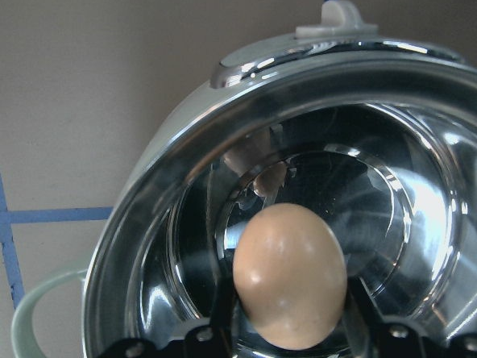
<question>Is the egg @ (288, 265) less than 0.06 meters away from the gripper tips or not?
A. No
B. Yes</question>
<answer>B.</answer>
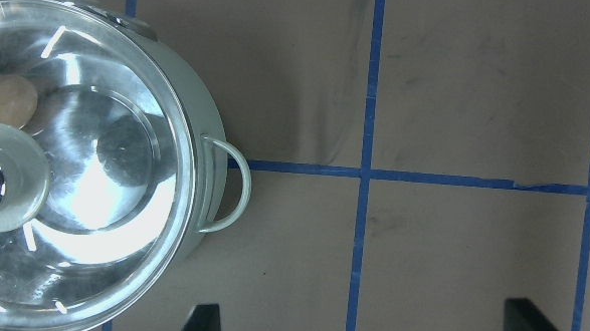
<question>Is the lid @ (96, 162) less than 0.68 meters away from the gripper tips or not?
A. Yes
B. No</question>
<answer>A.</answer>
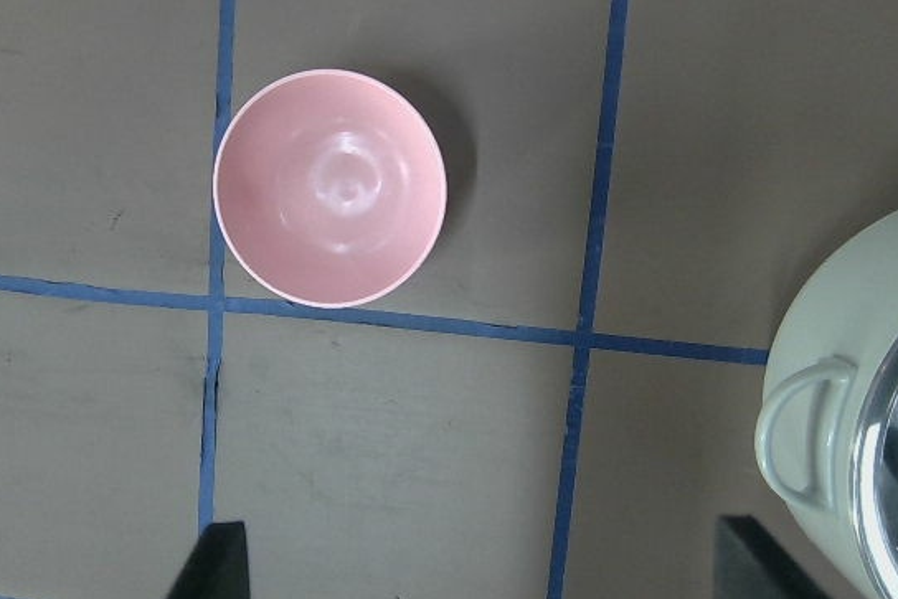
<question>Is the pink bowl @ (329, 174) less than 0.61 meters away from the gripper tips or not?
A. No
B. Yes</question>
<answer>B.</answer>
